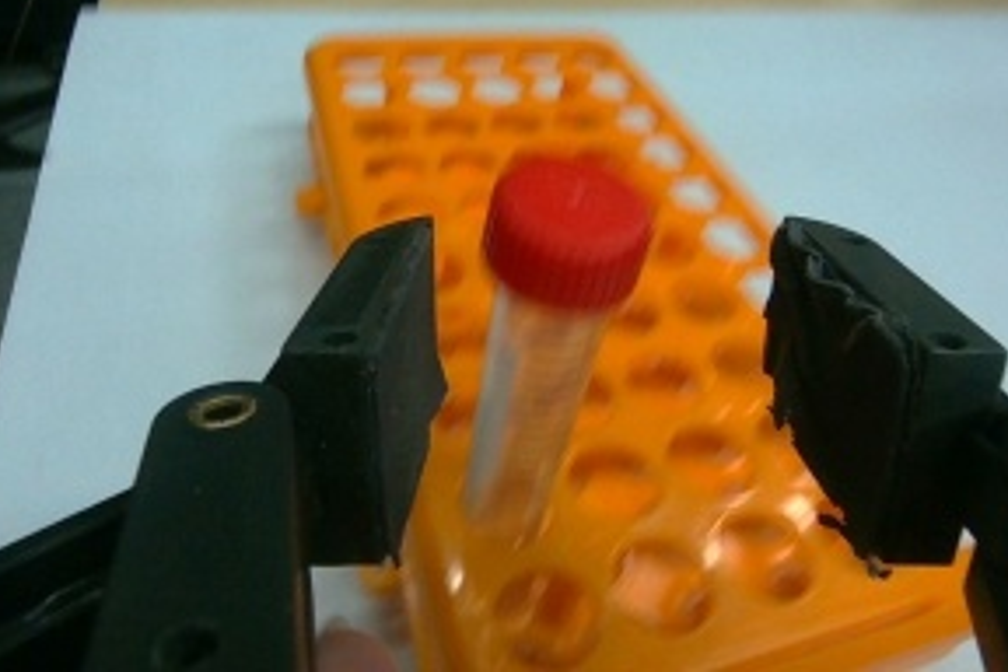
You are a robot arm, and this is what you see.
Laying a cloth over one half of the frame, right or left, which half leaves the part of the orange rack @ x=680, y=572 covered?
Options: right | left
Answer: right
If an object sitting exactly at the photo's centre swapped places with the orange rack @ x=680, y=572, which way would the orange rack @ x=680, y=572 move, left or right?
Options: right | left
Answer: left
